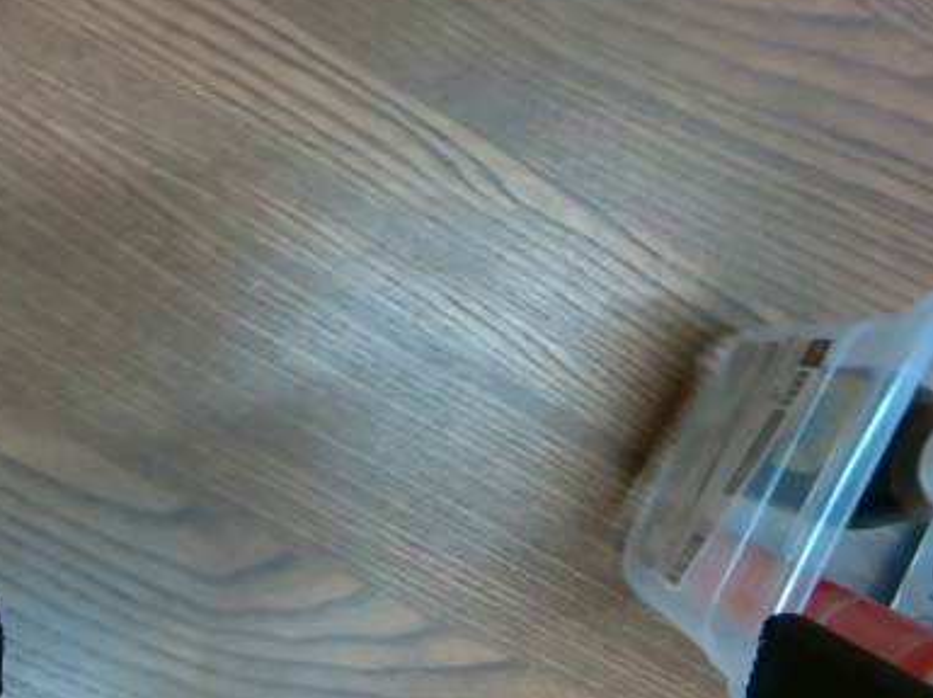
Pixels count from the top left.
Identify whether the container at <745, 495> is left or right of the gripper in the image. Right
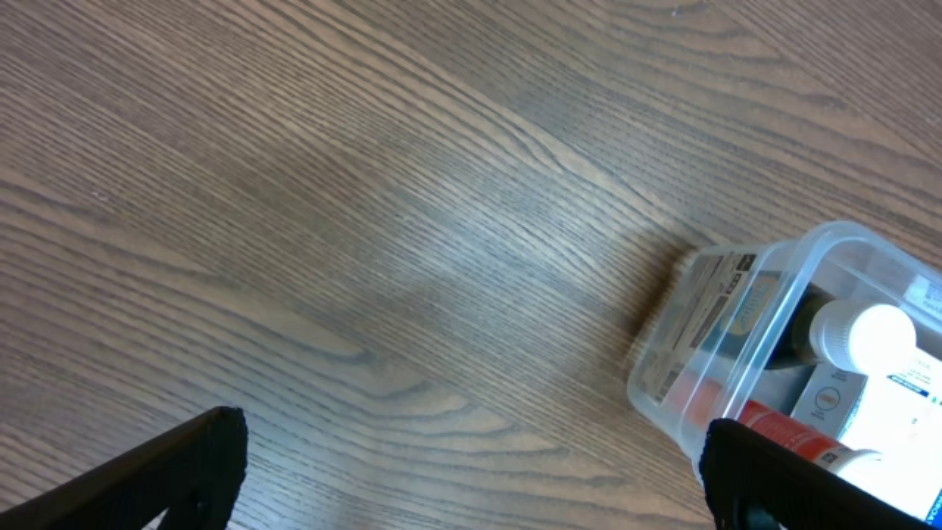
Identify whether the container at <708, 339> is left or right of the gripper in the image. Right
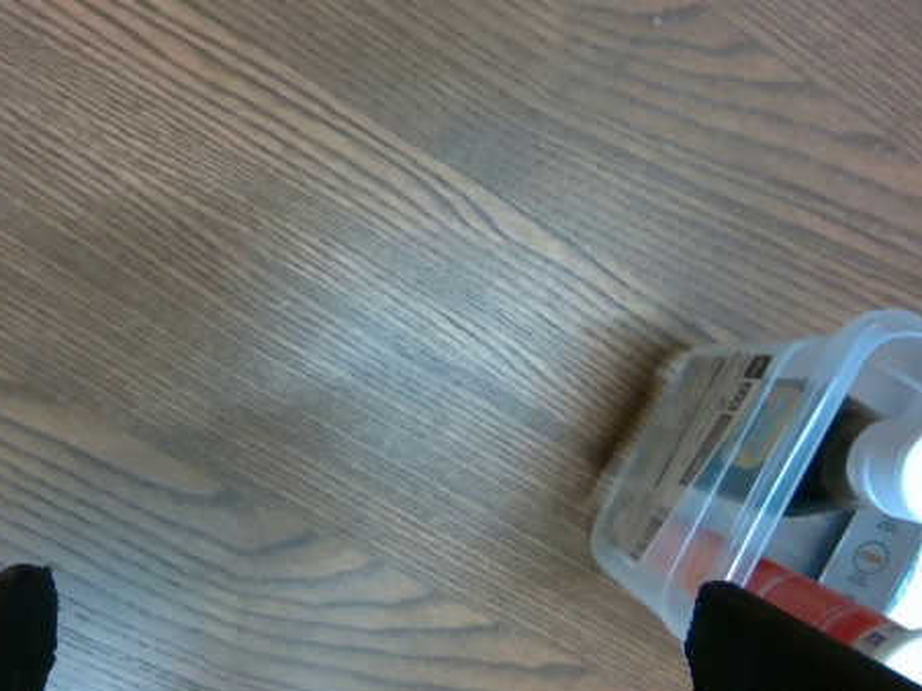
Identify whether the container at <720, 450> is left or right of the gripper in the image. Right
